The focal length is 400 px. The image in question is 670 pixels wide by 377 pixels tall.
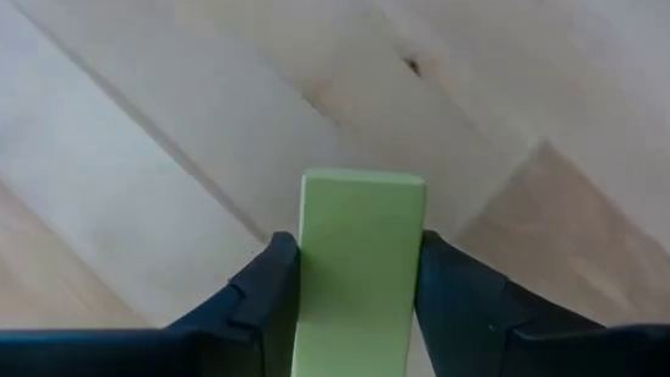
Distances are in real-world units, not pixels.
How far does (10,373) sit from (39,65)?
12.9cm

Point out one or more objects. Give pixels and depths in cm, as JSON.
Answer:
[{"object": "pale green block", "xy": [357, 280], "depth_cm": 9.6}]

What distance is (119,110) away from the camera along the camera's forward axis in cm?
12.8

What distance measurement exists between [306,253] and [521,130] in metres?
0.089

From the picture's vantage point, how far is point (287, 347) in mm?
81

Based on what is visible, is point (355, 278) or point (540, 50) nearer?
point (355, 278)

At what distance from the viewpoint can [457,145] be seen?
0.135 metres

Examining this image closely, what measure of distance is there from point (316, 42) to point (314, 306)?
0.086m

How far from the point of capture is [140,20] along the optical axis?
0.130 m

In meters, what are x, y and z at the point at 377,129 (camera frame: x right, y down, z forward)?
(0.014, -0.020, 0.134)

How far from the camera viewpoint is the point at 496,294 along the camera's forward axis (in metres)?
0.070

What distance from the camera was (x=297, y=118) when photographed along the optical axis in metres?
0.132

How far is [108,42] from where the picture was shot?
12.9cm

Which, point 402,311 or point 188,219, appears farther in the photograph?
point 188,219

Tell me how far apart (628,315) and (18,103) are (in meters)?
0.216

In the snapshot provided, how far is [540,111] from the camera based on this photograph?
137 millimetres

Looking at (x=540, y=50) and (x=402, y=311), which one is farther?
(x=540, y=50)

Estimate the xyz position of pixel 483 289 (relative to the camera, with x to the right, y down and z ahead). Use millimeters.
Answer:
(26, 18, 72)
